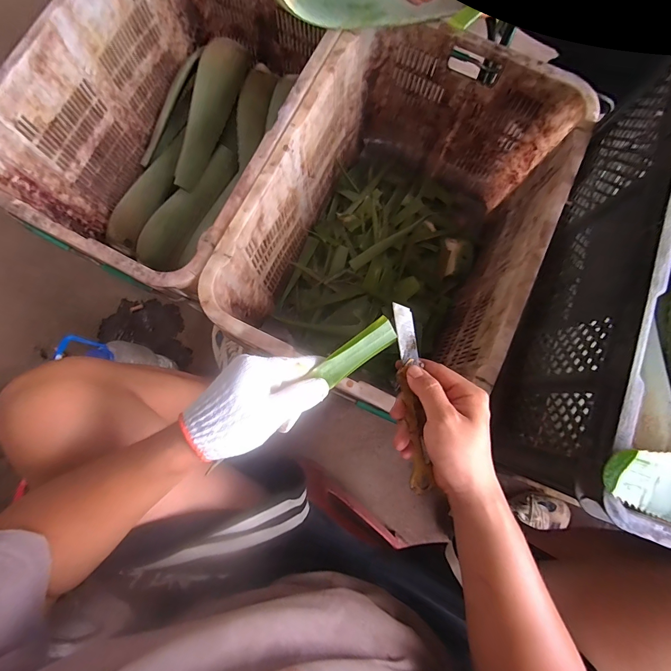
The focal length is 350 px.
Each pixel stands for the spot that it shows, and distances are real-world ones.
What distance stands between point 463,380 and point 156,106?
1049 millimetres

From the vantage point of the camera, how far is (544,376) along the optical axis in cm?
49.2

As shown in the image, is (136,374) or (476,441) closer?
(476,441)

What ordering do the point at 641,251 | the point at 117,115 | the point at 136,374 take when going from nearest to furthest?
the point at 641,251
the point at 136,374
the point at 117,115

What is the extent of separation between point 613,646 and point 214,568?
44.4 cm

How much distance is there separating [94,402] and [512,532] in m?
0.435

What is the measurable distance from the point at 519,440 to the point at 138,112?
1108 millimetres

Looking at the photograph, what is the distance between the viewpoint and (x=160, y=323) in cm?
90.6

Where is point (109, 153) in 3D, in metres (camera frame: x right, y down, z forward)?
(-0.548, -0.441, 0.847)

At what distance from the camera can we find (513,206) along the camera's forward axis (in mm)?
788

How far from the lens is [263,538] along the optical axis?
42.6cm

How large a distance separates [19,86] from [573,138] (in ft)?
3.239

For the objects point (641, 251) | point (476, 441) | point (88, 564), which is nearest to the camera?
point (476, 441)

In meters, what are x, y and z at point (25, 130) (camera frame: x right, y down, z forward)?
(-0.585, -0.386, 0.660)

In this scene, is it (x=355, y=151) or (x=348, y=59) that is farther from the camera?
(x=355, y=151)

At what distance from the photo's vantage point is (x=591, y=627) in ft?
1.297

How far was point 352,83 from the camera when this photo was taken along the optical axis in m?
0.722

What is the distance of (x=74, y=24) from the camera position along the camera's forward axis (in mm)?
667

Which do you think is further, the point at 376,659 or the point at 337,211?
the point at 337,211

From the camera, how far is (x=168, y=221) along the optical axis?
0.865m

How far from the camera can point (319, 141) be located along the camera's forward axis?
70.9 centimetres

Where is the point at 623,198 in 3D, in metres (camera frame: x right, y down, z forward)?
(0.395, -0.188, 0.480)

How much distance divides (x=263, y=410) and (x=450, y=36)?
76.3 centimetres
